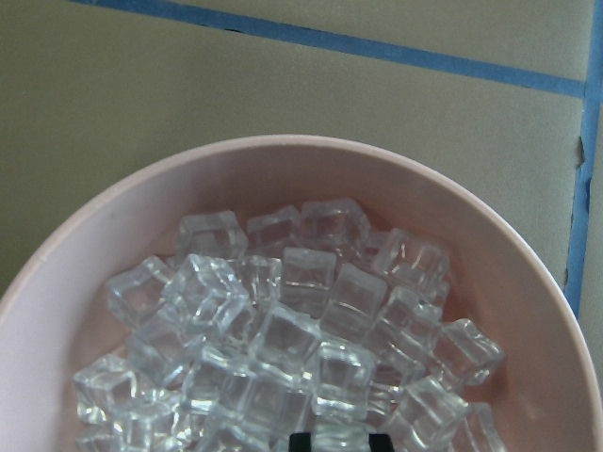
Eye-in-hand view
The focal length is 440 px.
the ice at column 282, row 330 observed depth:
6.8 in.
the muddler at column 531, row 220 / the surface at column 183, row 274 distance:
Not in frame.
